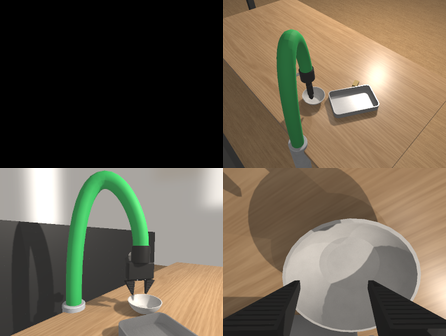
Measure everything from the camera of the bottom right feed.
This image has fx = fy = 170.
please estimate depth for the bowl at column 348, row 270
Use mm.
=> 199 millimeters
Give the depth of the spot at column 435, row 242 relative to the camera. Use mm.
=> 183 millimeters
Could you tell me how far apart the spot at column 340, row 315 and the bowl at column 348, row 270 really are? Use mm.
=> 53 millimeters
Which is nearest the camera out of the spot at column 233, row 171 and the spot at column 263, row 247?
=> The spot at column 233, row 171
Is the spot at column 340, row 315 or is the spot at column 352, row 173 the farther one from the camera?
=> The spot at column 340, row 315
